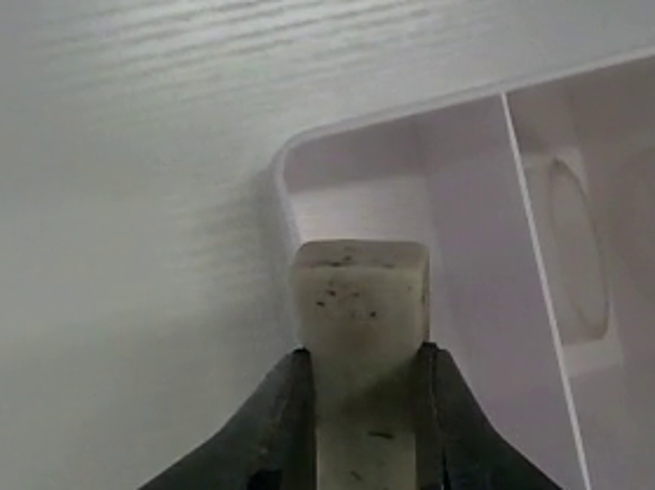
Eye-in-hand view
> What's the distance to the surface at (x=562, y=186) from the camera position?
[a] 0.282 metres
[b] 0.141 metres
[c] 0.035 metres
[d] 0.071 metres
[a]
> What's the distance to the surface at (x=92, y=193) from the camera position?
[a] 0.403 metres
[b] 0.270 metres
[b]
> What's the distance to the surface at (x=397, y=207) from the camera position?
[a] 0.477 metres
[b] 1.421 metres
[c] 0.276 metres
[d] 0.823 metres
[c]
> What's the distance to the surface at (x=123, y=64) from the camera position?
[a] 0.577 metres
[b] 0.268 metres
[b]
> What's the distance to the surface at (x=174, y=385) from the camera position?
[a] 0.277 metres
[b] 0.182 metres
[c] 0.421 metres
[a]
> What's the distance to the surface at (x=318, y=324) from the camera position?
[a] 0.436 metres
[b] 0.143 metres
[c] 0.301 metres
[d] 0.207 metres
[b]
